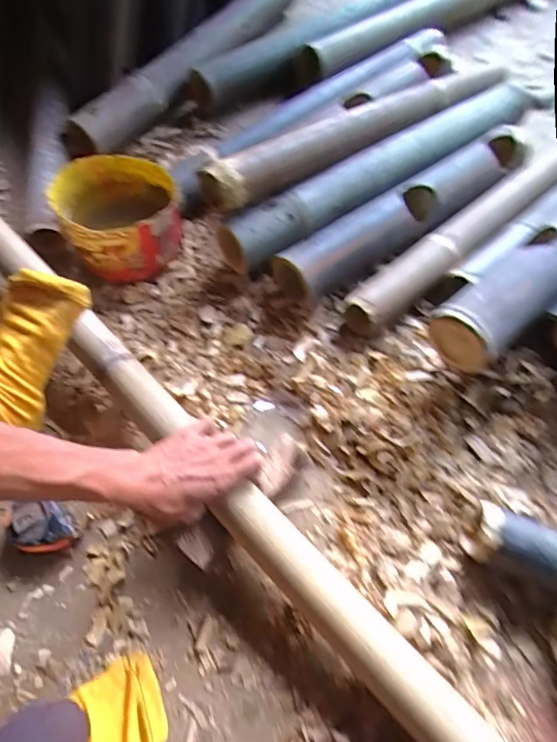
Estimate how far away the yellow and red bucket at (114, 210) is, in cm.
60.5
